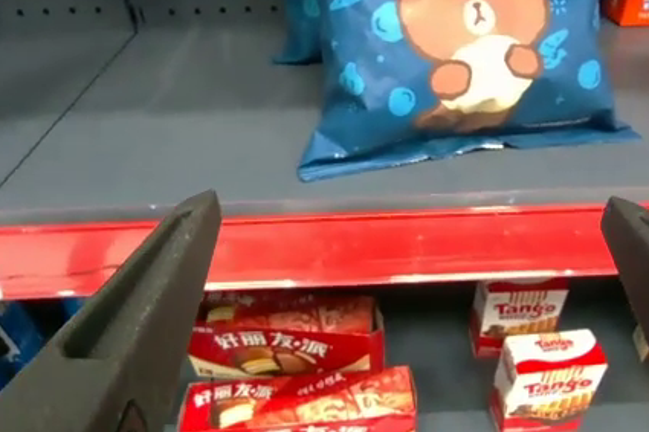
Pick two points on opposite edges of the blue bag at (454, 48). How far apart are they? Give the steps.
Actual span ≈ 16.0 cm
Edges: (324, 65), (595, 30)
Span in the image = √((595 − 324)² + (65 − 30)²) = 273 px
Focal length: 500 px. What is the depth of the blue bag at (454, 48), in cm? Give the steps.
Depth = focal length × actual span ÷ span in the image = 500 × 16.0 ÷ 273 = 29.3 cm
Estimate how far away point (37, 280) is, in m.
0.28
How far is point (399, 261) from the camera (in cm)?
28.1
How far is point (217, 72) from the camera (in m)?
0.41
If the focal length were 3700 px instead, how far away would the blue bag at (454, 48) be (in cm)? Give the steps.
Depth = focal length × actual span ÷ span in the image = 3700 × 16.0 ÷ 273 = 216.8 cm
